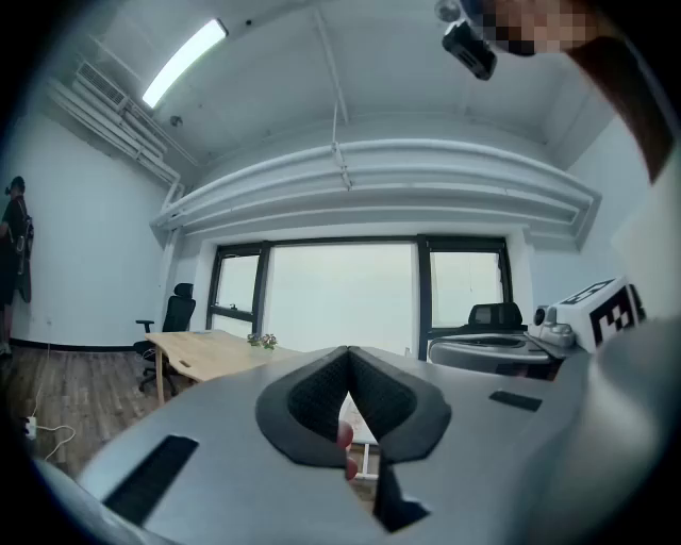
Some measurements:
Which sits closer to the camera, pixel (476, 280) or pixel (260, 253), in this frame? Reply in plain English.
Between pixel (476, 280) and pixel (260, 253), the one more in the foreground is pixel (476, 280).
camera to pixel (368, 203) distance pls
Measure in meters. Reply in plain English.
Judging by eye, pixel (368, 203) is 1.3 m from the camera.
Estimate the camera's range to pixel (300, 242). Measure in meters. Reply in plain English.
The distance between the camera and pixel (300, 242) comes out to 1.7 m.
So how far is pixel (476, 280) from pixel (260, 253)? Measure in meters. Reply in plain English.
Between pixel (476, 280) and pixel (260, 253), the distance is 2.3 m.
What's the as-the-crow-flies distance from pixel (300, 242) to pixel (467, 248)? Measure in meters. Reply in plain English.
Going straight from pixel (300, 242) to pixel (467, 248) covers 1.7 m.
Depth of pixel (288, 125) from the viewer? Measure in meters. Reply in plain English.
The scene depth at pixel (288, 125) is 1.6 m.
